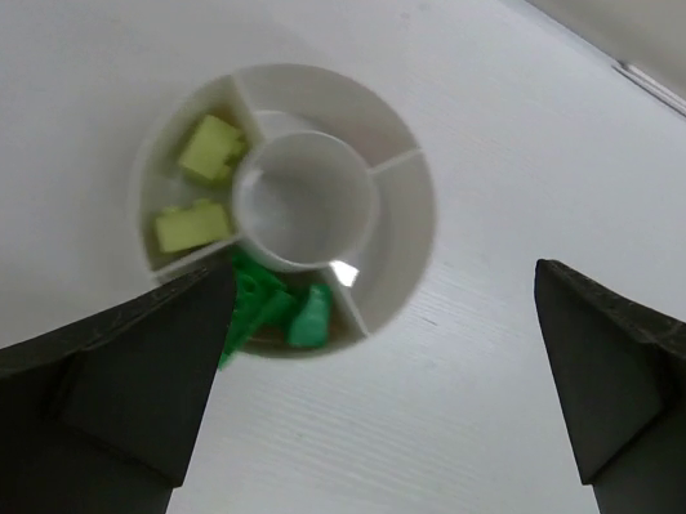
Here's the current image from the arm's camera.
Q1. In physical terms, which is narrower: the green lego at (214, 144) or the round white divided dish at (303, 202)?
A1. green lego

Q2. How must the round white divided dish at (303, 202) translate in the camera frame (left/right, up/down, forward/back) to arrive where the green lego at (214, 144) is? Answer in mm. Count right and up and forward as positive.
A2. -44, +30, -19

